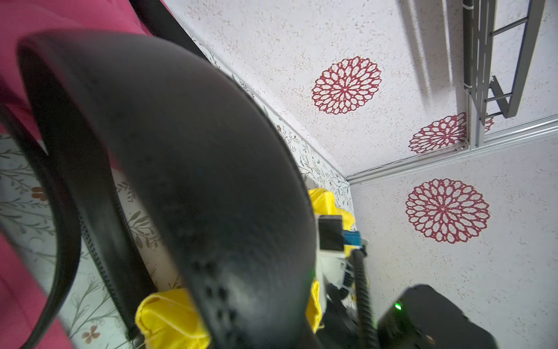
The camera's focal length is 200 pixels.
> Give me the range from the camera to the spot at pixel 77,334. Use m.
Approx. 0.164 m
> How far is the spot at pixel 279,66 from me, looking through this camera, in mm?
Approx. 459 mm
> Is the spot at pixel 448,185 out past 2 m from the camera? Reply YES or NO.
NO
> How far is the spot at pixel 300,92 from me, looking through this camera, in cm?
Approx. 51.7 cm
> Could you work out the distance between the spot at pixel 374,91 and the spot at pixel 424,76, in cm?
Approx. 10.8 cm
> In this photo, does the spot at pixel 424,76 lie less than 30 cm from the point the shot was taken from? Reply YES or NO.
NO
